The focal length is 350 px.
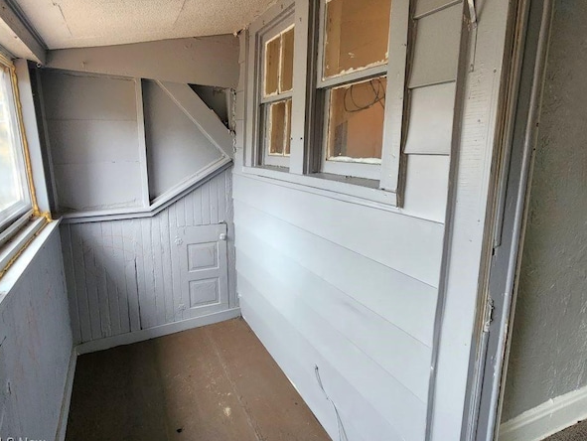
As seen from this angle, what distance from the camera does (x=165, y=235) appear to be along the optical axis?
8.78 feet

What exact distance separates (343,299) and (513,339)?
65 cm

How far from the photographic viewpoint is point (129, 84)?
241cm

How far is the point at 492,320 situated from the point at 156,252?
234 centimetres

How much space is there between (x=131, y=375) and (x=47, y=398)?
81 cm

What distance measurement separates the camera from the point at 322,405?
6.01 feet

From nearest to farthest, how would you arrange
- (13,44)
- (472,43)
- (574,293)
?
(472,43), (574,293), (13,44)

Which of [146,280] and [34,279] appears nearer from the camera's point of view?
[34,279]

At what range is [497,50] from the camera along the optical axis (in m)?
0.85

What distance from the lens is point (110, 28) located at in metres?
1.84

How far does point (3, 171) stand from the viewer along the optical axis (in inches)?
65.6

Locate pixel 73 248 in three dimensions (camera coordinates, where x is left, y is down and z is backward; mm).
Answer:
(1513, 194, -2411)

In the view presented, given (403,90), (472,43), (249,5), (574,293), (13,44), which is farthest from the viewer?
(249,5)

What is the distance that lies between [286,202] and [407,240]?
93 centimetres

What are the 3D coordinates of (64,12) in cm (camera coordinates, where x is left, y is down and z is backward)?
(97, -88, -148)

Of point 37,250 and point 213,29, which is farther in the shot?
point 213,29

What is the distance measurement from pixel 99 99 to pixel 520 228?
99.5 inches

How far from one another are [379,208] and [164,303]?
2.13m

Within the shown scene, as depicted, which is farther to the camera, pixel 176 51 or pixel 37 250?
pixel 176 51

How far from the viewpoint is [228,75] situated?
2.53 metres

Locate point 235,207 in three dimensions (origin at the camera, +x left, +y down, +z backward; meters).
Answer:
(0.46, -0.11, -2.80)

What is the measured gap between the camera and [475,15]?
880 mm

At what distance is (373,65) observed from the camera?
1.30 m
